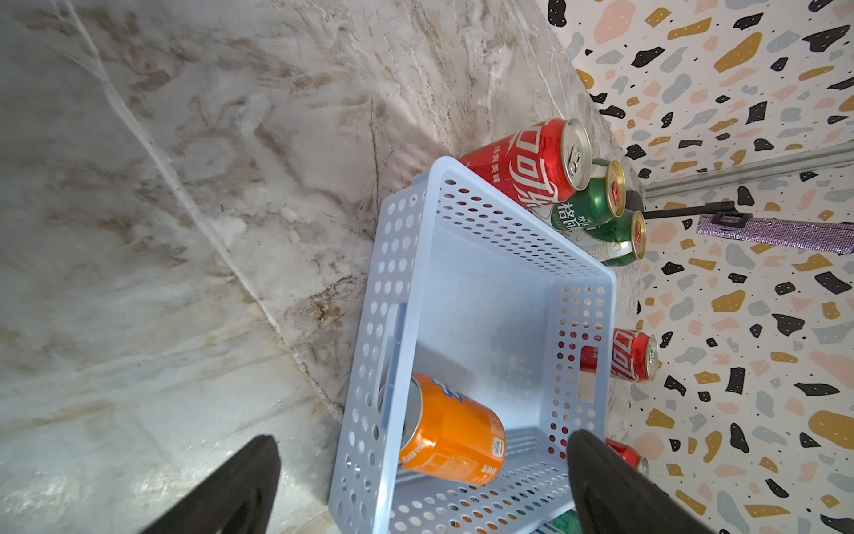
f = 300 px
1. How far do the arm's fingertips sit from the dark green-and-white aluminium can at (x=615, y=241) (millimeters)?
340 millimeters
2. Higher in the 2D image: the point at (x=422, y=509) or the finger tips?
the finger tips
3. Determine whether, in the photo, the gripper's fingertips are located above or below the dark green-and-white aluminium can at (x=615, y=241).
below
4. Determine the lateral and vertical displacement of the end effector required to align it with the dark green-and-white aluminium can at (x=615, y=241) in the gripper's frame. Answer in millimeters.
220 millimeters right and 30 millimeters down
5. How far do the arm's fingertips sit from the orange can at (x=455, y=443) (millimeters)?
138 millimeters
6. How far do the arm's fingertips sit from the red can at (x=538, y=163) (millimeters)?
215 millimeters
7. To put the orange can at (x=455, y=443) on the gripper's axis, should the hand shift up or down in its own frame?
down
